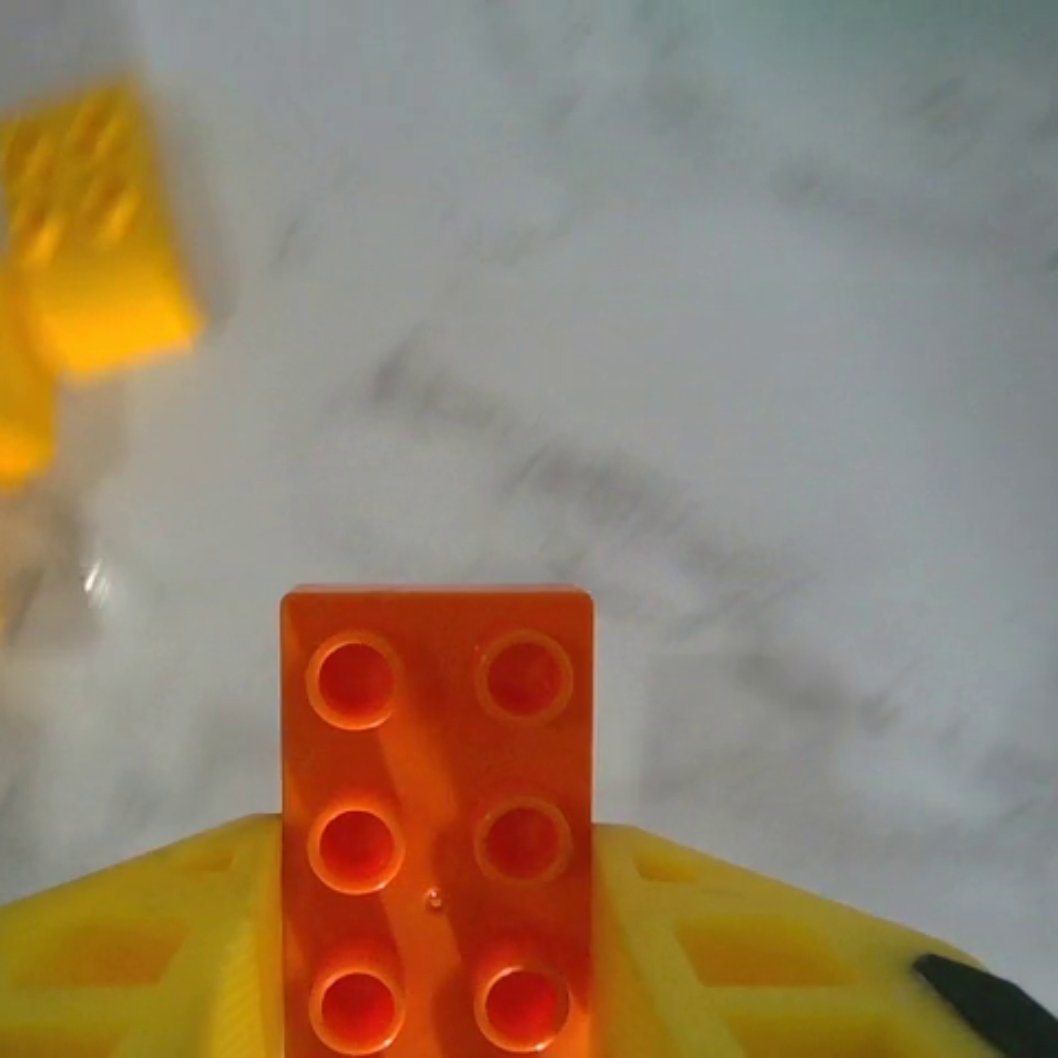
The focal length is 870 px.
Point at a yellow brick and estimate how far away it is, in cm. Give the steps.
Location: (76, 164)
Edges: (60, 105), (127, 365)
Apparent span = sqrt((127 - 60)**2 + (365 - 105)**2) = 268 px
Physical span ~ 5.6 cm
Depth = focal length * physical span / apparent span = 870 * 5.6 / 268 = 18.2 cm
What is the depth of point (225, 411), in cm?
19.0
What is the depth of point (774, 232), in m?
0.183
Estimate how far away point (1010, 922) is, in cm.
16.1
